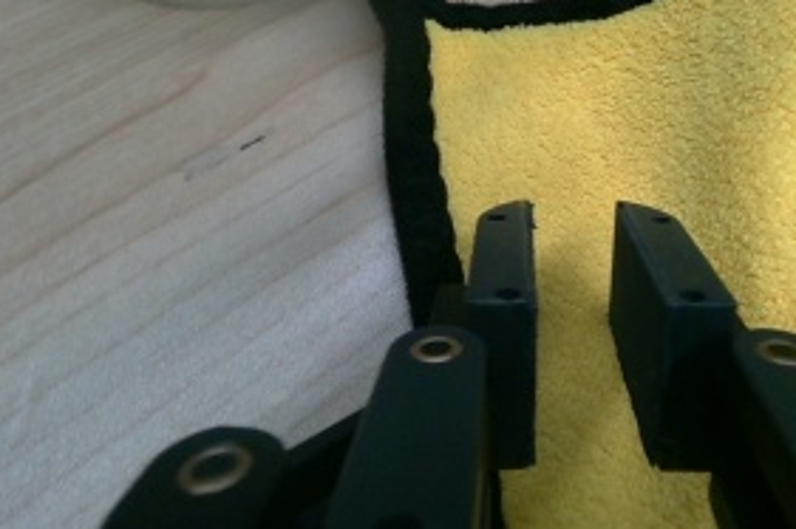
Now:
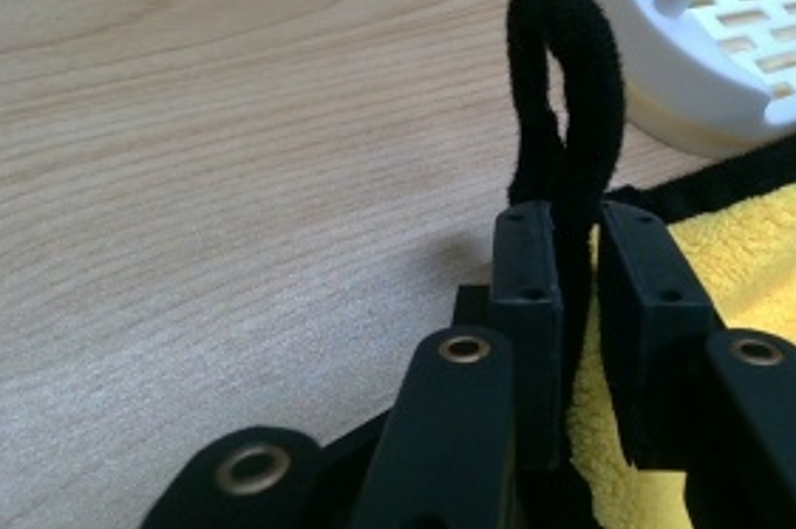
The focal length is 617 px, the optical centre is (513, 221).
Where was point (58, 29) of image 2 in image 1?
out of view
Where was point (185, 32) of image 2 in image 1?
out of view
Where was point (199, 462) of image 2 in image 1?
on the gripper
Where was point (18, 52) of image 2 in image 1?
out of view
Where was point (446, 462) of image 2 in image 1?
on the gripper
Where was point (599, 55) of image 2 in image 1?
moved
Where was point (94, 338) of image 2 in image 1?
out of view
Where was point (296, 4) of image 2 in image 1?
out of view
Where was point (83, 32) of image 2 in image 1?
out of view
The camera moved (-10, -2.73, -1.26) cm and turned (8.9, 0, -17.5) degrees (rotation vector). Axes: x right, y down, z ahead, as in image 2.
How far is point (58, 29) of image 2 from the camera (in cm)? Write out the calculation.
In image 1: out of view, so can't triangulate
Depth: about 12.3 cm
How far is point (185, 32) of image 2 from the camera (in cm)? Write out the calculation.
In image 1: out of view, so can't triangulate
Depth: about 13.2 cm
